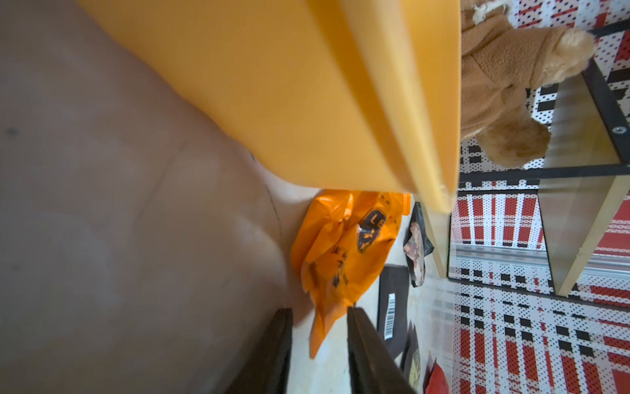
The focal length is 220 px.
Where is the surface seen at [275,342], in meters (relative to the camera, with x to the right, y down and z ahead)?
(-0.014, 0.045, 0.073)

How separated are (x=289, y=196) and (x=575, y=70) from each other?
276mm

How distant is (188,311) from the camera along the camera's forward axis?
0.07 meters

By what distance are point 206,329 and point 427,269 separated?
35.3 cm

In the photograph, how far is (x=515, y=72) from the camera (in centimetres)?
20.9

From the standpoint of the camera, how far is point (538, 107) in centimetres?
36.3

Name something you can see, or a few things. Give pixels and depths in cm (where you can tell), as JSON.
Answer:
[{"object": "orange tea bag", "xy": [344, 252], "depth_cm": 11.1}, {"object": "yellow storage box", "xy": [272, 85]}]

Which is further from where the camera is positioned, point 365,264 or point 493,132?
point 493,132

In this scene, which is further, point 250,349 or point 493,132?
point 493,132

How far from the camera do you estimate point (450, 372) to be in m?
0.52

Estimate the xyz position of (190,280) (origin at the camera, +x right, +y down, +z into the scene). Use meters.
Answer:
(-0.040, 0.025, 0.068)

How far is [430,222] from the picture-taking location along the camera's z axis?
32.3 centimetres

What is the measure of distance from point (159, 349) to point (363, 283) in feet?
0.29

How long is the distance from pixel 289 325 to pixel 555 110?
0.47 metres

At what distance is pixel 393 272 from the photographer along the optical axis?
208mm

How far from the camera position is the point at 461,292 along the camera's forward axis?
69.9 centimetres

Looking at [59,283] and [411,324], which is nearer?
[59,283]

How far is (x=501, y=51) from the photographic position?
21.2cm
